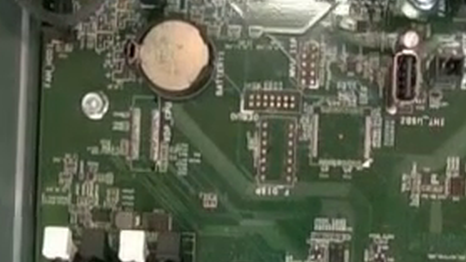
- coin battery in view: Yes.
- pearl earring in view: No.
